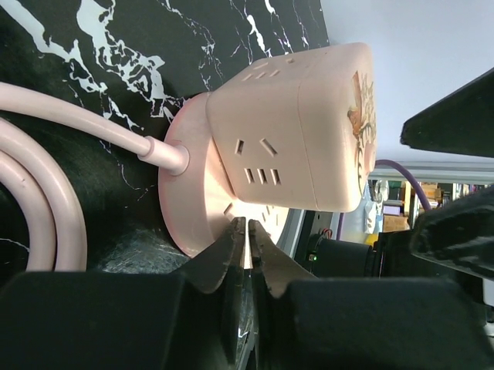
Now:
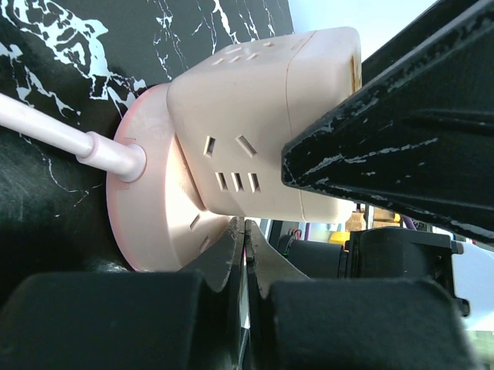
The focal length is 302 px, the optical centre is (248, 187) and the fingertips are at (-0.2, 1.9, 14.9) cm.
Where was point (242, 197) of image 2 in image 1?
[266, 189]
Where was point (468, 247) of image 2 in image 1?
out of view
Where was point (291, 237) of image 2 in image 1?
[321, 236]
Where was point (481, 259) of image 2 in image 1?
out of view
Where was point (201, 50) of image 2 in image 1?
[238, 68]
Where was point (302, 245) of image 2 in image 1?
[330, 244]
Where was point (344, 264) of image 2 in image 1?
[371, 264]
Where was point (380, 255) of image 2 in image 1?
[412, 255]
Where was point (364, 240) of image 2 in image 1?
[392, 241]
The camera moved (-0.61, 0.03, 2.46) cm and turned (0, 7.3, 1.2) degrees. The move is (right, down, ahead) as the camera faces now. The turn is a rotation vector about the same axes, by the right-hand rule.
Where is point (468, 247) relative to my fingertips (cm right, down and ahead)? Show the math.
Match in image 1: out of view, so can't triangulate
Depth ≈ 23.9 cm
Right of the camera ≈ 17.7 cm
Down from the camera ≈ 4.8 cm
Offset = (right, down, depth) − fingertips = (17.7, 4.8, 23.9) − (-0.2, 1.9, 14.9) = (17.9, 2.9, 9.0) cm
Between the fingers? no
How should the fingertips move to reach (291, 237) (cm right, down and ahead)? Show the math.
Match in image 1: (321, 236)
Lens distortion: small
Without the rotation = (321, 236) rotated by (0, -7.3, -1.2) degrees = (282, 234)
Parallax in x = 282 − 291 = -9 px, too small to triangulate
Depth ≈ 32.0 cm
Right of the camera = (x − centre x) × depth / focal length = (291 − 248) × 32.0 / 302 = 4.6 cm
Down from the camera = (y − centre y) × depth / focal length = (237 − 187) × 32.0 / 302 = 5.3 cm
Offset = (right, down, depth) − fingertips = (4.6, 5.3, 32.0) − (-0.2, 1.9, 14.9) = (4.8, 3.4, 17.1) cm
Between the fingers? no
